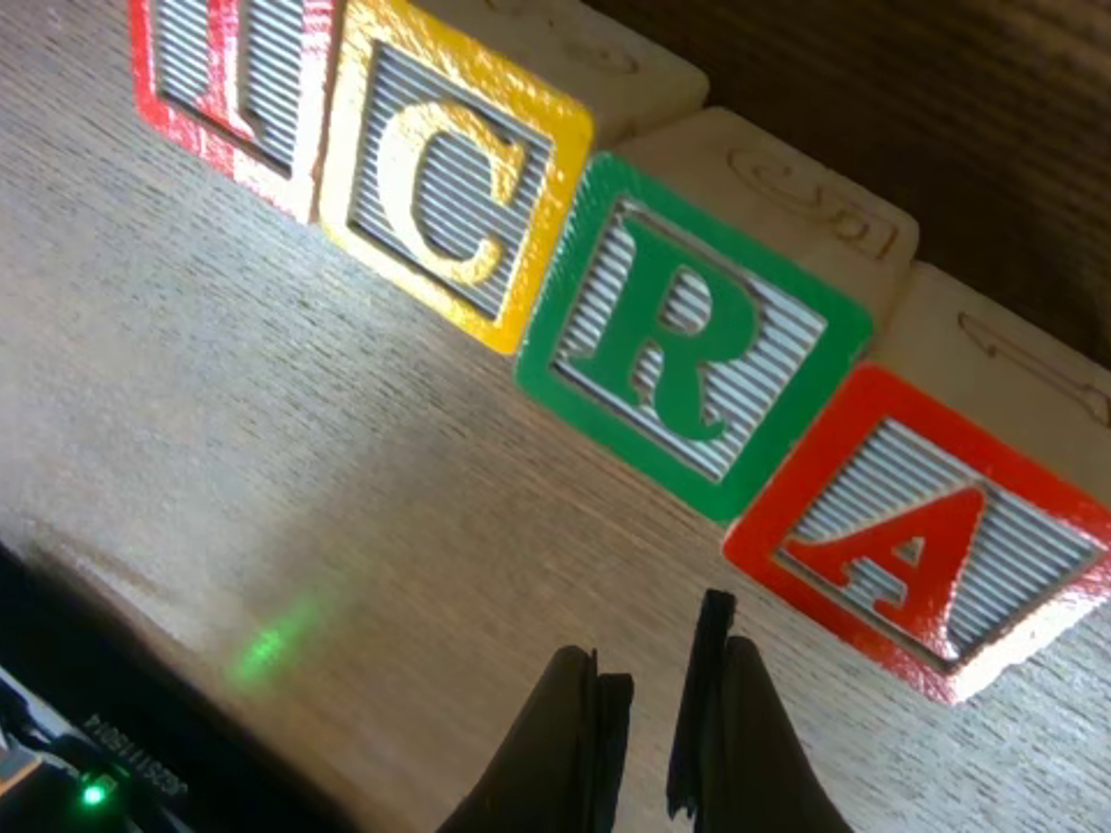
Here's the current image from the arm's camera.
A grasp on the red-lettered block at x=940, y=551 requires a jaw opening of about 3.0 cm.
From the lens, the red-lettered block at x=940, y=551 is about 7.2 cm away.
